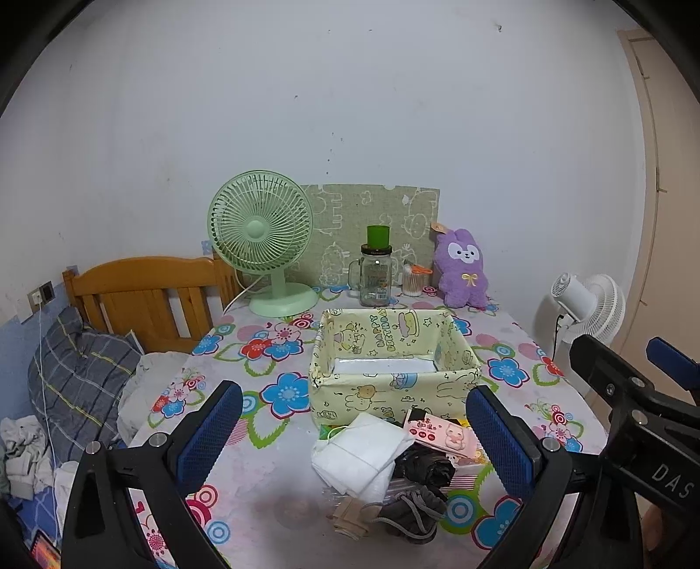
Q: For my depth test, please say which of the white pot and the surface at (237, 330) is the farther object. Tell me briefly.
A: No white pot in view, so I can't say.
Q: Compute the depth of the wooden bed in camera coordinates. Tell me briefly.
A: 72.6 cm, roughly.
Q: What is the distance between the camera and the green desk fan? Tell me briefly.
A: 47.9 cm or so.
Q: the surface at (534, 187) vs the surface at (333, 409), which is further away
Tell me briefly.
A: I'd go with the surface at (534, 187).
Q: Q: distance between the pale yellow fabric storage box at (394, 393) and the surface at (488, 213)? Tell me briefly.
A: Somewhere around 64.2 cm.
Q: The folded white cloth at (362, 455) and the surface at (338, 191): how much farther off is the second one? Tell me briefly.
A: 43.0 cm more distance.
